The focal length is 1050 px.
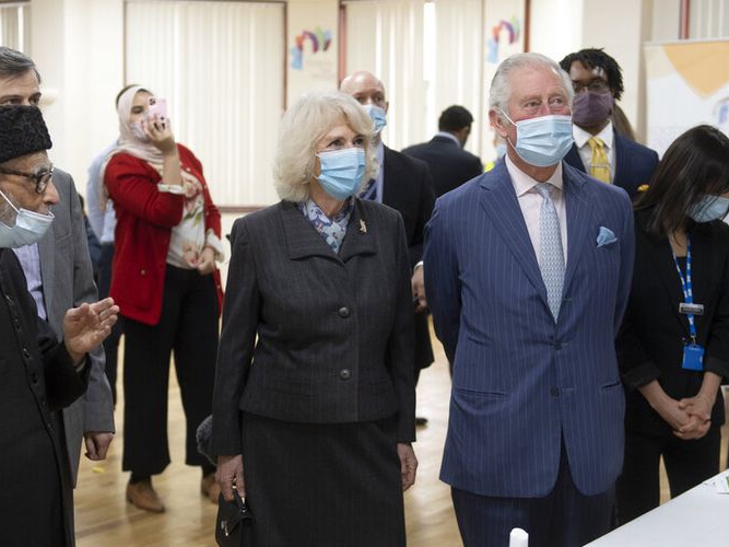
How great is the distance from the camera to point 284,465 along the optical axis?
2.44 metres

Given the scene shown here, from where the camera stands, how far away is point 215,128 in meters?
10.2

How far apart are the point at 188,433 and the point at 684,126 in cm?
402

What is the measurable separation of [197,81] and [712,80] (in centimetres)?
516

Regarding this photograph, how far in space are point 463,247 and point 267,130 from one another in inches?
316

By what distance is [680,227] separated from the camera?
9.73 ft

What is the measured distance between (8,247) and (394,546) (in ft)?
3.67

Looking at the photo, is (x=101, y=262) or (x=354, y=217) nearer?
(x=354, y=217)

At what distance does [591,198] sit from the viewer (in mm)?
2468

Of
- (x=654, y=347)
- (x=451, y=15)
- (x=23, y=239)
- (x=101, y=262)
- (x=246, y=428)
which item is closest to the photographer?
(x=23, y=239)

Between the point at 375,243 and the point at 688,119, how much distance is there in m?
4.88

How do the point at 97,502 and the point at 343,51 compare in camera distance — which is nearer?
the point at 97,502

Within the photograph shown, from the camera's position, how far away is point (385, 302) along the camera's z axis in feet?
8.03

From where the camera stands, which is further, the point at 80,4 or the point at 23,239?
the point at 80,4

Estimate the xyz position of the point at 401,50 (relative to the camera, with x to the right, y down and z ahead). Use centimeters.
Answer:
(35, -208, 977)

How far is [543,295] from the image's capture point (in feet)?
7.67

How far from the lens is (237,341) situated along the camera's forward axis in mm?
2442

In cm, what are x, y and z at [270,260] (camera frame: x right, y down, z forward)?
(-22, -3, 242)

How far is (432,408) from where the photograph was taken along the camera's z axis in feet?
21.1

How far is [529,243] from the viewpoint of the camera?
237cm

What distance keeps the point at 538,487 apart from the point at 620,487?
792 millimetres

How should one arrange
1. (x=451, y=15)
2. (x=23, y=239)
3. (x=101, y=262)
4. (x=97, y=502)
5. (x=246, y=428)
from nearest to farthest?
1. (x=23, y=239)
2. (x=246, y=428)
3. (x=97, y=502)
4. (x=101, y=262)
5. (x=451, y=15)

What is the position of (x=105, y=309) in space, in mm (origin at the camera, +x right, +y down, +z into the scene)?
(-554, 76, 2232)
